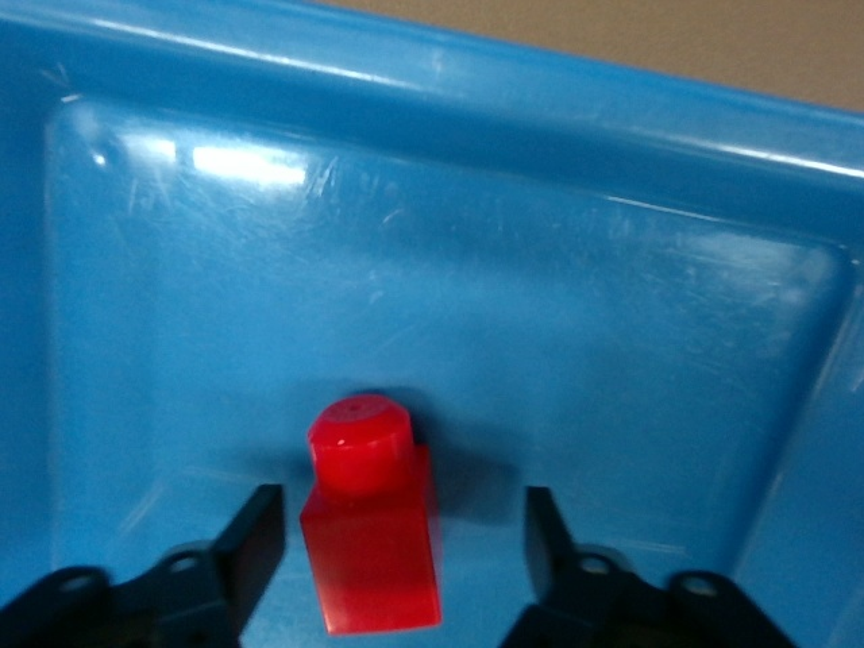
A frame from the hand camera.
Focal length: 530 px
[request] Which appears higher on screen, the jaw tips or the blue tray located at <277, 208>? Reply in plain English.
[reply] The blue tray located at <277, 208> is higher in the photo.
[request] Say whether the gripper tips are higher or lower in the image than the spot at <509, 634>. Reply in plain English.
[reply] In the image, the gripper tips appear higher than the spot at <509, 634>.
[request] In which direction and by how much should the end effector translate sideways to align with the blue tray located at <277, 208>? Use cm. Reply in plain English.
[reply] The left/right gap between the gripper fingers and the blue tray located at <277, 208> measures 3.0 cm left.
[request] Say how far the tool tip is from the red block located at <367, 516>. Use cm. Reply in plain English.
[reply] The red block located at <367, 516> sits 4.5 cm from the gripper's fingertips.
